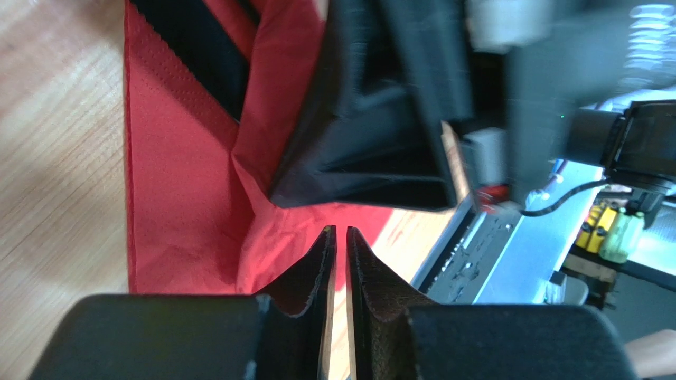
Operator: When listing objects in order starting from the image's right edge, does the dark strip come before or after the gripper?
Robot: after
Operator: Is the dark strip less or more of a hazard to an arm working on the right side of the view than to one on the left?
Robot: less
